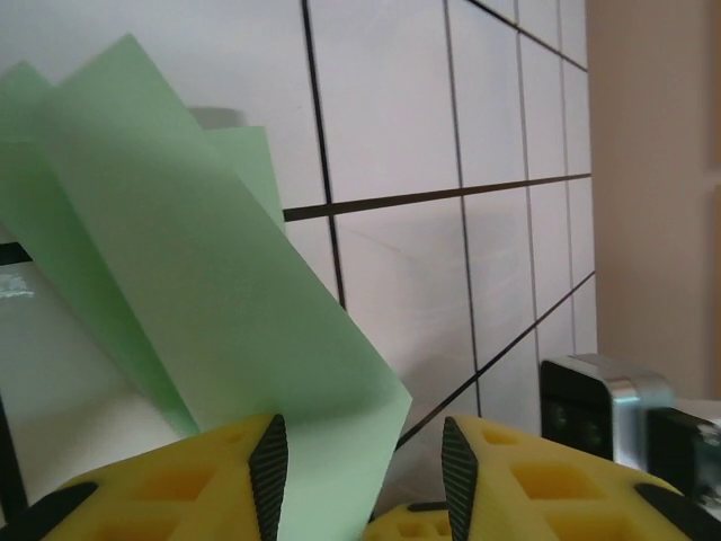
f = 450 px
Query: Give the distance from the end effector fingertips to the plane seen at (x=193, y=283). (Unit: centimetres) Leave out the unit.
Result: 4.8
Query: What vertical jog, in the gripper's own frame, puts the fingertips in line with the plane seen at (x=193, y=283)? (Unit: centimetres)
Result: 3.0 up
